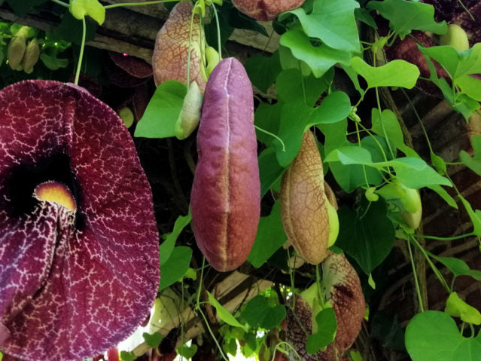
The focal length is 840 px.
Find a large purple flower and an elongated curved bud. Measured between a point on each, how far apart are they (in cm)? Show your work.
Large purple flower: at (38, 230), depth ≈ 57.2 cm
Elongated curved bud: at (226, 169), depth ≈ 52.9 cm
Gap in the image plane ≈ 13.7 cm
Depth gap = 57.2 − 52.9 = 4.3 cm
Distance = √(gap in the image plane² + depth gap²) = √(13.7² + 4.3²) = 14.4 cm
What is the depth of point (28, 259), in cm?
55.6
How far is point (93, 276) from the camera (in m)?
0.571
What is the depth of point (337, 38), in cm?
67.4
